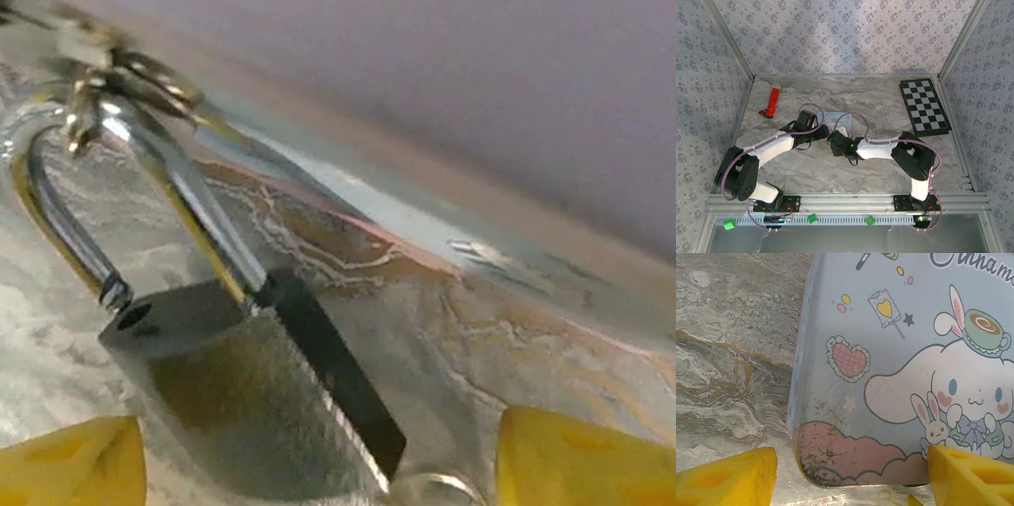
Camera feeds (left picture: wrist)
TCP correction for the padlock at (232,381): 11 mm left, 14 mm up.
sensor-to-padlock at (232,381) distance: 85 mm.
